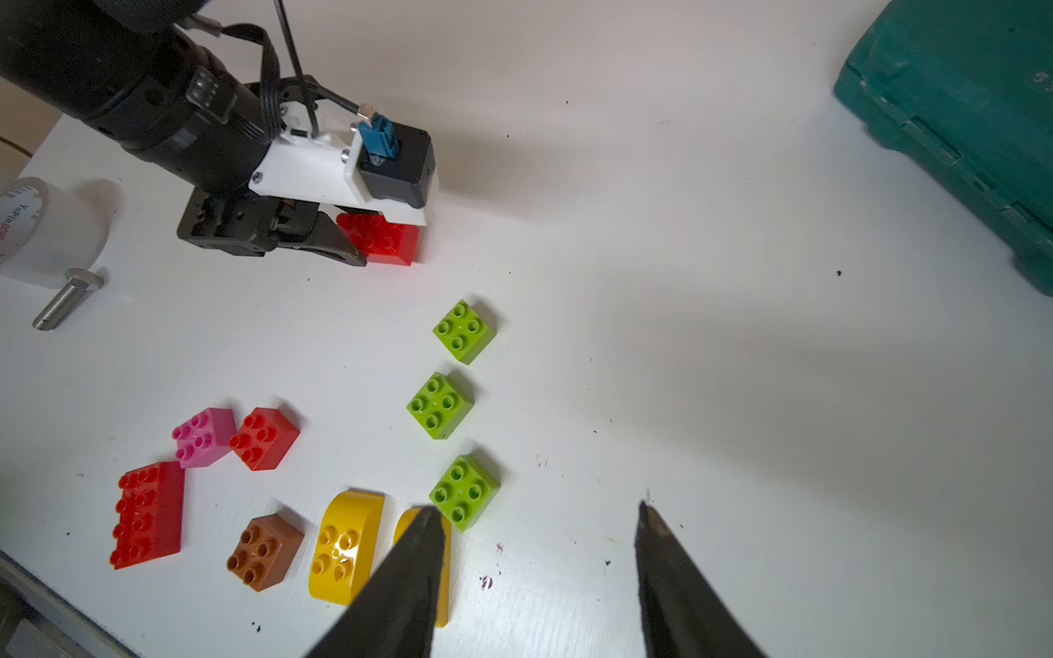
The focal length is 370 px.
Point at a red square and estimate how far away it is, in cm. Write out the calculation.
Pixel: (265, 437)
Endpoints: (242, 424), (285, 453)
Span in the image = sqrt((285 - 242)^2 + (453 - 424)^2) = 52 px
Real span ≈ 3.8 cm
Distance from the camera = focal length * real span / span in the image = 370 * 3.8 / 52 = 27.0 cm
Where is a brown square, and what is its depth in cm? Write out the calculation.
Pixel: (268, 544)
Endpoints: (240, 538), (290, 565)
Span in the image = sqrt((290 - 240)^2 + (565 - 538)^2) = 57 px
Real span ≈ 3.9 cm
Distance from the camera = focal length * real span / span in the image = 370 * 3.9 / 57 = 25.3 cm
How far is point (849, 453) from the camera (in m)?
0.222
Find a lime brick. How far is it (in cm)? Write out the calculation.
Pixel: (462, 330)
Endpoints: (445, 316), (481, 350)
Span in the image = sqrt((481 - 445)^2 + (350 - 316)^2) = 50 px
Real span ≈ 3.6 cm
Distance from the camera = focal length * real span / span in the image = 370 * 3.6 / 50 = 26.6 cm
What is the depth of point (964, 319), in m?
0.231
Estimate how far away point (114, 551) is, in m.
0.274
